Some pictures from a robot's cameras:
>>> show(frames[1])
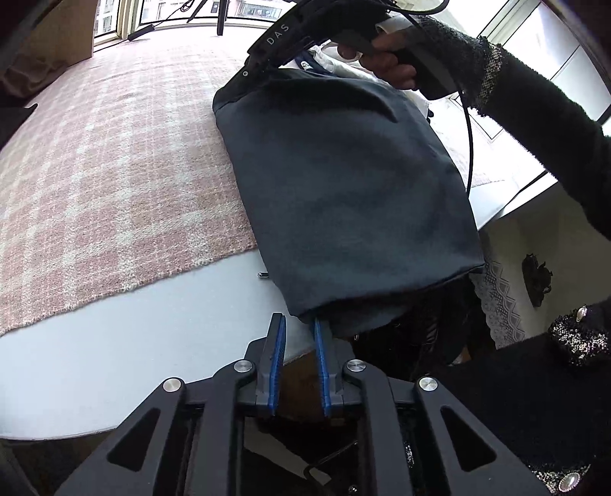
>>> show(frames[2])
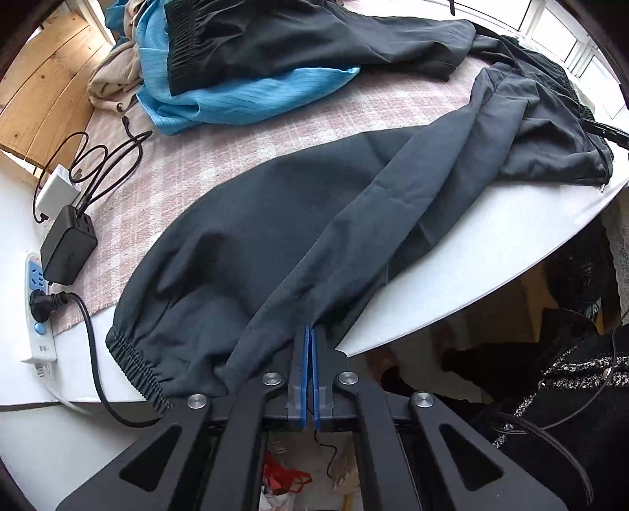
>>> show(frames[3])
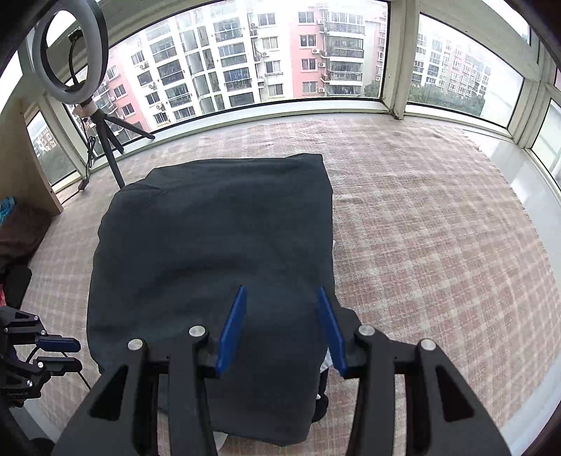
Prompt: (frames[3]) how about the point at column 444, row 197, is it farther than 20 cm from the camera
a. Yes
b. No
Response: a.

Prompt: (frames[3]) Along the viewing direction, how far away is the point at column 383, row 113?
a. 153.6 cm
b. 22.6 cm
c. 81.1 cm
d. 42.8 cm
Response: d.

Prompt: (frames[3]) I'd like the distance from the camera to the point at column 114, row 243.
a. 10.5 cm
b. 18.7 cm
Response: b.

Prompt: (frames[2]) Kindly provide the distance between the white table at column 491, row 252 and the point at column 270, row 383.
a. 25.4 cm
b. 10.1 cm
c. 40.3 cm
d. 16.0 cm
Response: d.

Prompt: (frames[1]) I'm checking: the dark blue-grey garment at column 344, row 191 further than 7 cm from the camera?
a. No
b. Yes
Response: b.

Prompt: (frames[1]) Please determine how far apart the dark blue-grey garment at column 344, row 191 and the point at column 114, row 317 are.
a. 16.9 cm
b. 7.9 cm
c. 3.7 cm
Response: a.

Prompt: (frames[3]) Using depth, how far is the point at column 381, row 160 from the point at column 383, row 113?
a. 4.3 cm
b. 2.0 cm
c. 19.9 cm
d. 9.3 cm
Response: c.

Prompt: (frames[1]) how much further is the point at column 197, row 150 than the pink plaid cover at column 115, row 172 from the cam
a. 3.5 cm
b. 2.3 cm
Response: a.

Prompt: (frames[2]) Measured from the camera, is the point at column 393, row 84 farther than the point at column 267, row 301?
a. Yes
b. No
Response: a.

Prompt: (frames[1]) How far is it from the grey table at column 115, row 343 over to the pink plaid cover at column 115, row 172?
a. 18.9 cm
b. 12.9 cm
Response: b.

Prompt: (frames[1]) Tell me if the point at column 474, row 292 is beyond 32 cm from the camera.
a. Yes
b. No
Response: a.

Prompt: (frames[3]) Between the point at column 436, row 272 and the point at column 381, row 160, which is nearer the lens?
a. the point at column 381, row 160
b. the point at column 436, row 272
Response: b.

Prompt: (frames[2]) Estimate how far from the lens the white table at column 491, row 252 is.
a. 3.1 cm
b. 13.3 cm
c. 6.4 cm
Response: b.

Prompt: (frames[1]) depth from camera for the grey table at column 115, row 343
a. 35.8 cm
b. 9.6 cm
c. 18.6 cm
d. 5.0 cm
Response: b.

